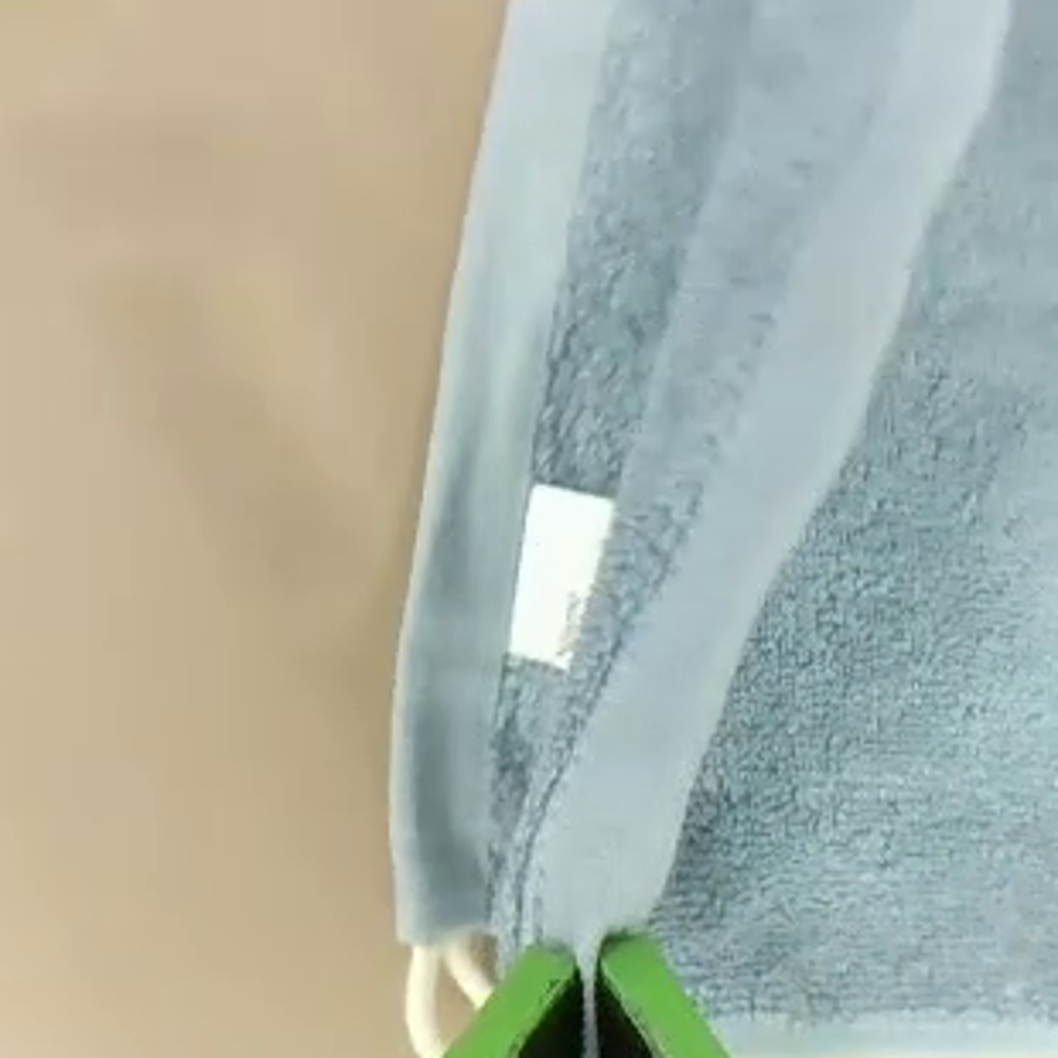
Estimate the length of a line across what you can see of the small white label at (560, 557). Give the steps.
Real size ≈ 3.0 cm
Edge pixels: (538, 662), (574, 491)
Apparent size = sqrt((574 - 538)^2 + (662 - 491)^2) = 175 px
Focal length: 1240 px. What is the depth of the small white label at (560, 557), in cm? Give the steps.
Distance = focal length * real size / apparent size = 1240 * 3.0 / 175 = 21.3 cm
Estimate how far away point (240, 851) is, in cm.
23.1
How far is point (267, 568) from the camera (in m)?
0.22
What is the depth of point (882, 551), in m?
0.21
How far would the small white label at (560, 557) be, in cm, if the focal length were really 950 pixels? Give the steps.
Distance = focal length * real size / apparent size = 950 * 3.0 / 175 = 16.3 cm
